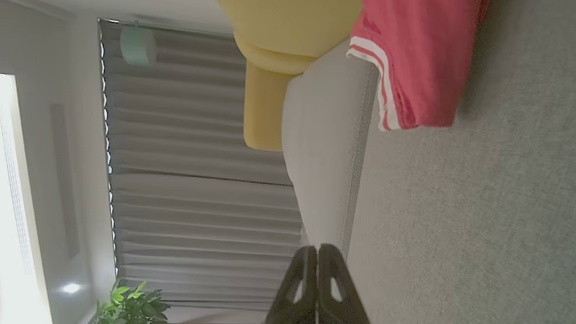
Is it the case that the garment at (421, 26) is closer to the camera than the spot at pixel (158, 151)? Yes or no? yes
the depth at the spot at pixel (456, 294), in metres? The spot at pixel (456, 294) lies at roughly 0.19 m from the camera.
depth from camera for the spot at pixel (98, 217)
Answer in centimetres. The z-distance from the camera to the spot at pixel (98, 217) is 391 cm.
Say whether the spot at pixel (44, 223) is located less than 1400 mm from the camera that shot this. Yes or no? no
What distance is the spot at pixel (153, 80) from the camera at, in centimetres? In camera coordinates, the spot at pixel (153, 80) has a depth of 379 cm.
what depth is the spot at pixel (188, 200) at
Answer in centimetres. The camera is separated from the spot at pixel (188, 200) by 396 cm.
